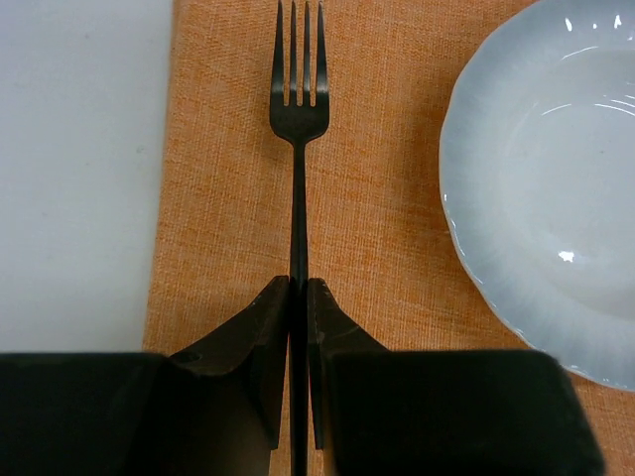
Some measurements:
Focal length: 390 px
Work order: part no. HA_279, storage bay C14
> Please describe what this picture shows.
A black gripper is positioned over the handle of a black fork that lies on orange woven fabric, with a white plate to the right.
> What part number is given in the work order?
HA_279
> Next, the distance between the black fork at (298, 119) and the orange placemat at (228, 198).
0.05 metres
> The spot at (44, 28) and the orange placemat at (228, 198): which of them is farther from the lens?
the spot at (44, 28)
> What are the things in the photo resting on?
An orange woven cloth
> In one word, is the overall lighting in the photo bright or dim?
Dim
